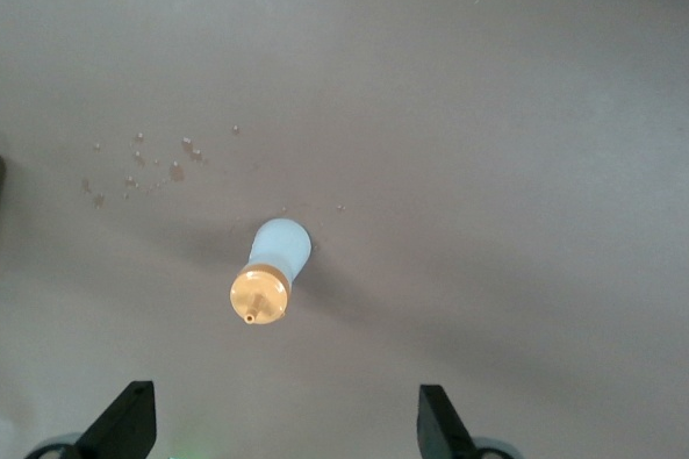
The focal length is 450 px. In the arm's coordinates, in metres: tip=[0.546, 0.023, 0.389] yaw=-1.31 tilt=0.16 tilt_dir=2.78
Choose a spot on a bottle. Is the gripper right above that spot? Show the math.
Bottle: at (282, 245)
Spot straight below the gripper: (338, 200)
Gap right in the image: about -0.058 m
Gap up in the image: about -0.038 m
Image right, in the arm's axes = (cos(yaw), sin(yaw)) = (cos(-1.31), sin(-1.31)) = (0.258, -0.966)
Image up, in the arm's axes = (-sin(yaw), cos(yaw)) = (0.966, 0.258)
Move = gap right * image right + gap up * image up = -0.058 * (0.258, -0.966) + (-0.038) * (0.966, 0.258) = (-0.052, 0.046) m
New position = tip + move = (0.546, 0.023) + (-0.052, 0.046) = (0.494, 0.069) m
Distance to move = sqrt((-0.052)^2 + 0.046^2) = 0.069 m
Lined up (within 0.02 m)? 0.069 >= 0.02, so no
